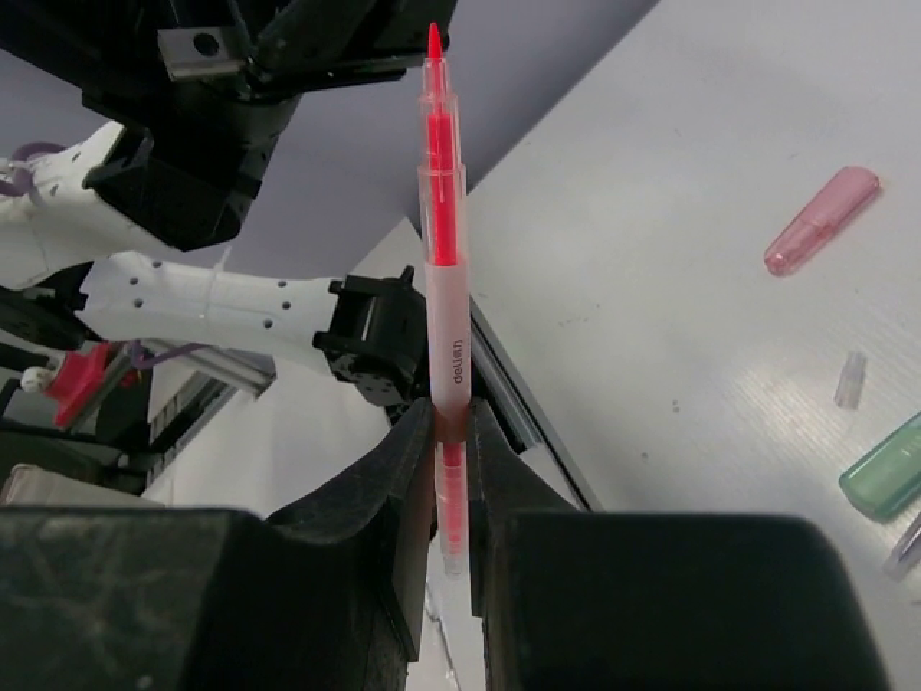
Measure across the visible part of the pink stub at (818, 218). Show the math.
True span ≈ 2.8 cm
Edges: (806, 206), (835, 235)
Apparent span = √((835 - 806)² + (235 - 206)²) = 41 px
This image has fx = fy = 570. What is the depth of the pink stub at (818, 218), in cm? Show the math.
Depth = focal length × true span / apparent span = 570 × 2.8 / 41 = 38.9 cm
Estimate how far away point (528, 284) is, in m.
0.54
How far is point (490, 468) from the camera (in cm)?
9.7
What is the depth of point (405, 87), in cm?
62.7
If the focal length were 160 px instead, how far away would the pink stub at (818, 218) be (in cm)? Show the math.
Depth = focal length × true span / apparent span = 160 × 2.8 / 41 = 10.9 cm
